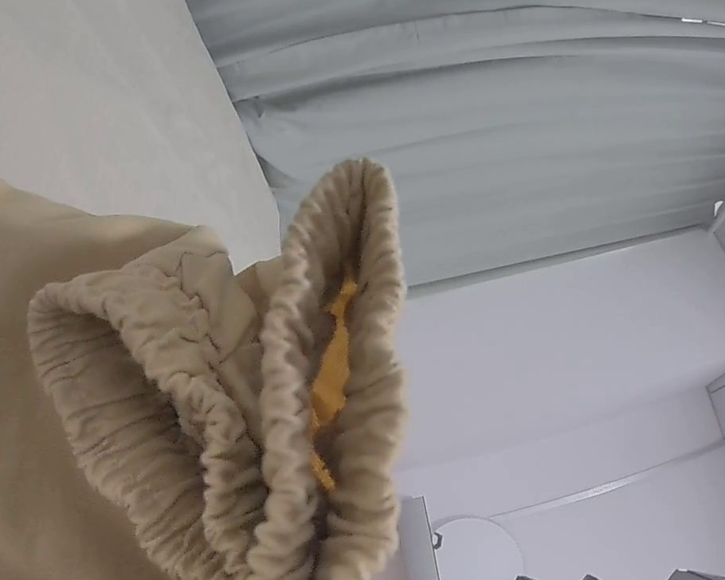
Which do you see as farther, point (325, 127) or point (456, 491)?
point (456, 491)

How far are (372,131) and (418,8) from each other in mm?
412

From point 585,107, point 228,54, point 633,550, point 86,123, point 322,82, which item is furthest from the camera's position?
point 633,550

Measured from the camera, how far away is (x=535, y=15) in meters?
1.103

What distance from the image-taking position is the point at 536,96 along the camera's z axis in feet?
4.451

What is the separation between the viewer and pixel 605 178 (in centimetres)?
176.3

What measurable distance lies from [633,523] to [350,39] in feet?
9.714

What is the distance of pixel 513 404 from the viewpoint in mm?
2203

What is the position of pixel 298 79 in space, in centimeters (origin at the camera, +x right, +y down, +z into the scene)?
(-16.5, -61.7, 114.3)

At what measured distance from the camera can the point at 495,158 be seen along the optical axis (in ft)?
5.121

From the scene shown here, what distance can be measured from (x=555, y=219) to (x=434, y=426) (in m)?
1.205

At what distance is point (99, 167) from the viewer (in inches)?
11.96

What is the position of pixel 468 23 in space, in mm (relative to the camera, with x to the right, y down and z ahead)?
(327, -760, 1103)

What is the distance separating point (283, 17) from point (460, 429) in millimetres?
2021

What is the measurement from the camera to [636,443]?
7.617ft

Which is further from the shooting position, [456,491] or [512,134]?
[456,491]

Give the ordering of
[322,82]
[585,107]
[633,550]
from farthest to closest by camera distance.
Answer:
[633,550] → [585,107] → [322,82]

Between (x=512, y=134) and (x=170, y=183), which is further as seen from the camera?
(x=512, y=134)

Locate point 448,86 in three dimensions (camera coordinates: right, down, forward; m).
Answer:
(0.284, -0.640, 1.272)

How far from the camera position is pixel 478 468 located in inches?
89.63

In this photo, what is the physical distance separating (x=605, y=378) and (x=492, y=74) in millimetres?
1793

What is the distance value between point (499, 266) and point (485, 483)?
124.0cm

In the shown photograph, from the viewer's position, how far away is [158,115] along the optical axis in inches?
19.10
